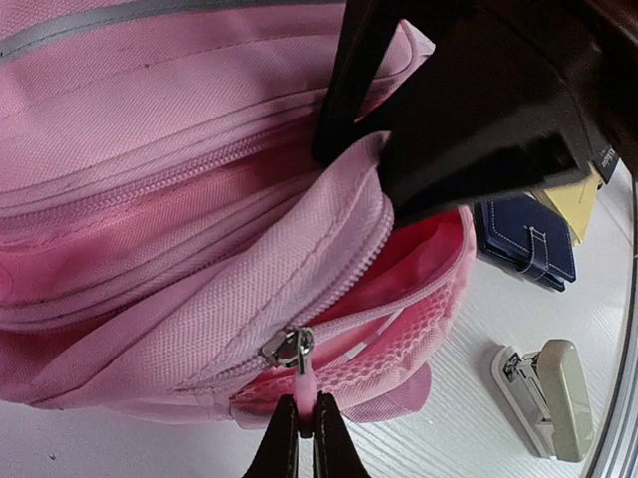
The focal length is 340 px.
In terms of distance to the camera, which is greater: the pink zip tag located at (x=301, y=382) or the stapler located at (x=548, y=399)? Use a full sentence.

Of the pink zip tag located at (x=301, y=382) and the stapler located at (x=548, y=399), the more remote from the camera is the stapler.

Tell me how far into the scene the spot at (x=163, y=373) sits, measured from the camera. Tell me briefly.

The spot at (x=163, y=373) lies at roughly 2.5in from the camera.

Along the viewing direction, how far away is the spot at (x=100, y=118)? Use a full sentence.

As far as I can tell, the spot at (x=100, y=118) is 3.1in from the camera.

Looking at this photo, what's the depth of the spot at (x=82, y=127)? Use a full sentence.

The camera sees the spot at (x=82, y=127) at a depth of 3.0in.

